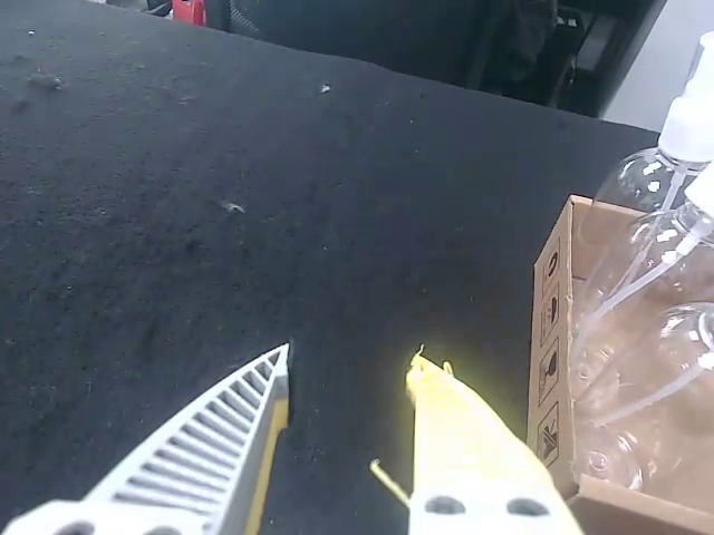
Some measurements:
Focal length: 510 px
Question: How far is the spot at pixel (540, 310) from me, looking through this camera?
Answer: 26.5 centimetres.

Question: What distance is the spot at pixel (326, 467) from the camera at?
Answer: 21.4 centimetres.

Question: How far back from the lens is the spot at pixel (677, 516)?
Answer: 15.4 centimetres.

Question: Guess how far the spot at pixel (173, 397) is from the lens.
Answer: 22.8 centimetres.

Question: Give me the depth of the spot at pixel (409, 23).
Answer: 60.3 centimetres.

Question: Camera-wise, the spot at pixel (471, 193) or the spot at pixel (362, 448), which is closer?
Answer: The spot at pixel (362, 448).

